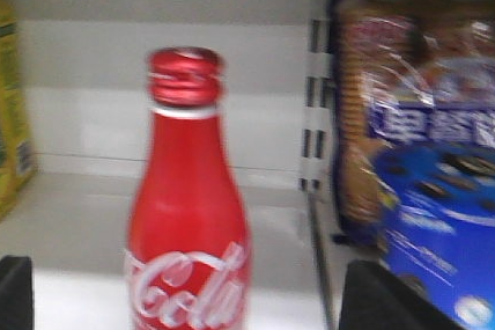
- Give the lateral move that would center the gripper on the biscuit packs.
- right: 20.0 centimetres
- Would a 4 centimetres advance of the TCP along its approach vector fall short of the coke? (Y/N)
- Y
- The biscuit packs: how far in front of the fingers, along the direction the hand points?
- 28.4 centimetres
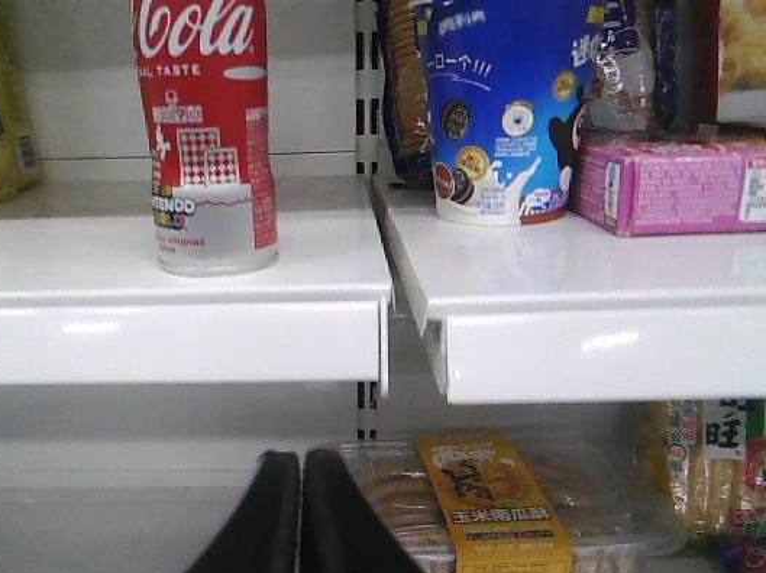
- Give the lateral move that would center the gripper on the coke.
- left: 3.4 centimetres
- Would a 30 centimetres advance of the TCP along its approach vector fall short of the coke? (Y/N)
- N
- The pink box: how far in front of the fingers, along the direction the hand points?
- 20.9 centimetres
